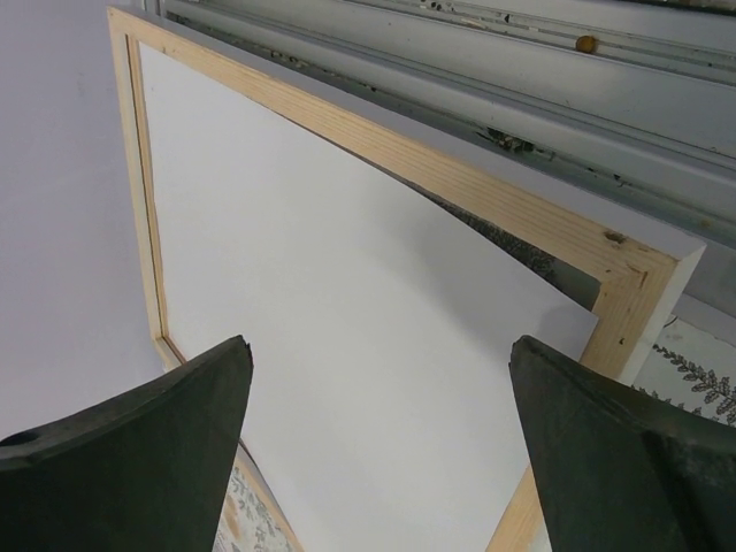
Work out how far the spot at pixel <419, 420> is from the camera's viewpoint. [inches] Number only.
9.3
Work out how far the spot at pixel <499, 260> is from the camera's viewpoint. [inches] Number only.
6.8
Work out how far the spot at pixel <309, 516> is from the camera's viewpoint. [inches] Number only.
15.2
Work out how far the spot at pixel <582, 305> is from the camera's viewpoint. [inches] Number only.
6.2
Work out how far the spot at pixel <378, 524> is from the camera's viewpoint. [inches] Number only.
11.9
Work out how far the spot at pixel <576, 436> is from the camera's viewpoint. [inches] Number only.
3.8
